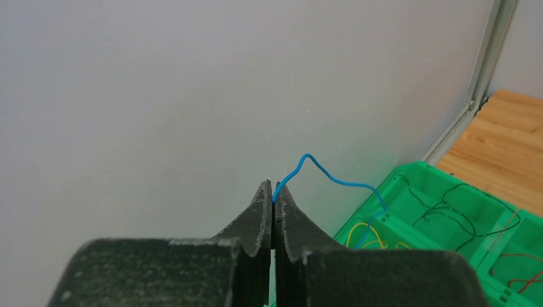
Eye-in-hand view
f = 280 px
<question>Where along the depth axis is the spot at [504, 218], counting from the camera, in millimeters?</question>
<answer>around 370 millimeters</answer>
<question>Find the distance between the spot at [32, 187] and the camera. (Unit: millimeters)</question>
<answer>around 157 millimeters</answer>
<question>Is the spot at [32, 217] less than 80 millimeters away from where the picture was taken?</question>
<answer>no</answer>
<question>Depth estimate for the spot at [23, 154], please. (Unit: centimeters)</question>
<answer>around 14.7 centimeters</answer>
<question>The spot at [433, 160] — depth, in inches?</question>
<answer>around 21.8 inches</answer>
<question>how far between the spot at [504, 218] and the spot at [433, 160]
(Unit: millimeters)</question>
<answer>around 198 millimeters</answer>
